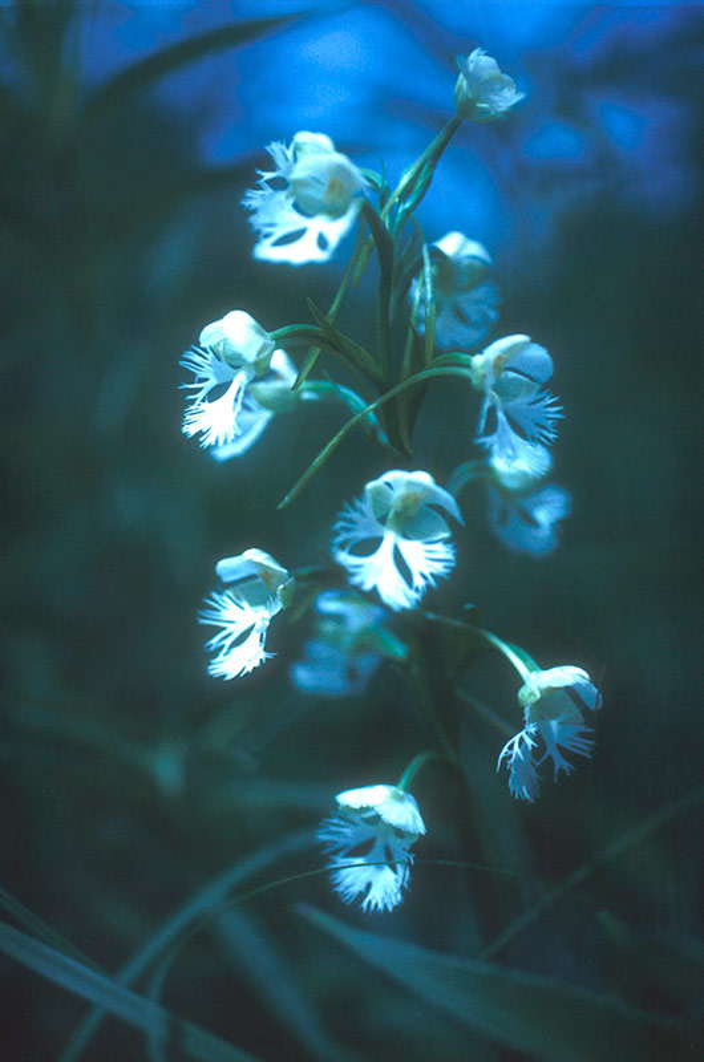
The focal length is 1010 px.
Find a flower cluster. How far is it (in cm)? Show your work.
Location: (393, 499)
Endpoints: (400, 898), (460, 61)
Apparent size = √((460 - 400)² + (898 - 61)²) = 839 px
Actual size ≈ 14.7 cm
Depth = focal length · actual size / apparent size = 1010 · 14.7 / 839 = 17.7 cm
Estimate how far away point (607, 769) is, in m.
0.25
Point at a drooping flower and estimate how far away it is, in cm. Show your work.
Location: (231, 382)
Endpoints: (217, 455), (246, 313)
Apparent size = √((246 - 217)² + (455 - 313)²) = 145 px
Actual size ≈ 2.5 cm
Depth = focal length · actual size / apparent size = 1010 · 2.5 / 145 = 17.4 cm
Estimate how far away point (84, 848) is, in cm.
26.3
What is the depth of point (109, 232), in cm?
25.8
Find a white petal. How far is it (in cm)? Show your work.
Location: (385, 806)
Endpoints: (339, 793), (424, 823)
Apparent size = √((424 - 339)² + (823 - 793)²) = 90 px
Actual size ≈ 1.6 cm
Depth = focal length · actual size / apparent size = 1010 · 1.6 / 90 = 18.0 cm
